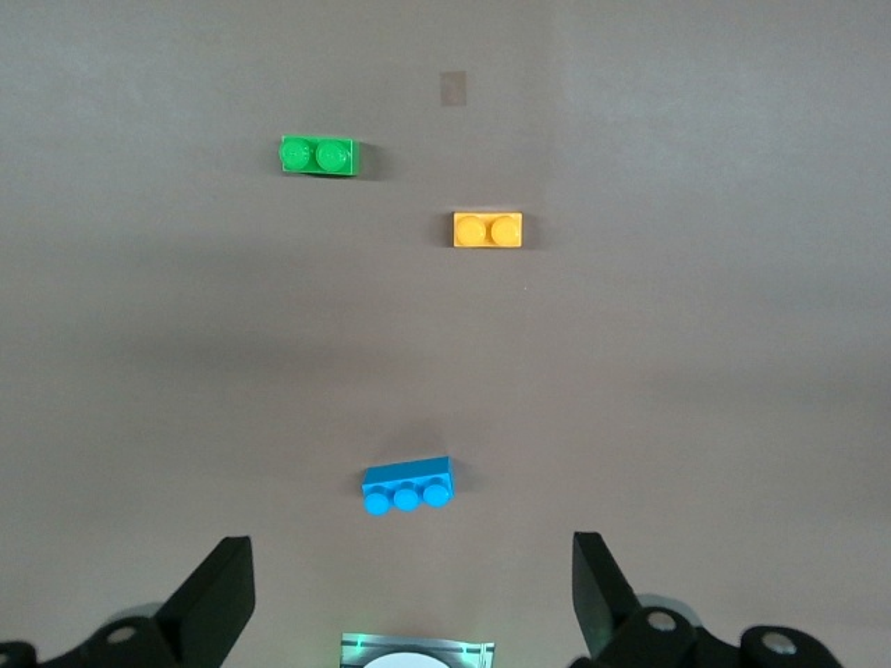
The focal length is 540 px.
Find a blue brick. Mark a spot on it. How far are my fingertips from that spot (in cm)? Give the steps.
Where the fingertips would meet: pixel (415, 544), depth ≈ 16.4 cm
Blue brick: pixel (407, 483), depth ≈ 57.9 cm
Ahead = object depth - fingertip depth = 57.9 - 16.4 = 41.5 cm
Right of the fingertips ≈ -3.5 cm
Down from the fingertips ≈ 9.2 cm
Distance = √(ahead² + right² + down²) = √(41.5² + (-3.5)² + 9.2²) = 42.7 cm
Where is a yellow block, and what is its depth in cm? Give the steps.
Position in the image: (478, 228)
Edge pixels: (454, 229), (521, 229)
Span in the image = 521 - 454 = 67 px
Physical span ≈ 6.0 cm
Depth = focal length × physical span / span in the image = 540 × 6.0 / 67 = 48.4 cm
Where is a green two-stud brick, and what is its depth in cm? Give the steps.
Position in the image: (332, 156)
Edge pixels: (280, 153), (359, 158)
Span in the image = √((359 - 280)² + (158 - 153)²) = 79 px
Physical span ≈ 6.8 cm
Depth = focal length × physical span / span in the image = 540 × 6.8 / 79 = 46.5 cm
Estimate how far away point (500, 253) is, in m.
0.541
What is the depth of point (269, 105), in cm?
50.2
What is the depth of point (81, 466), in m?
0.615
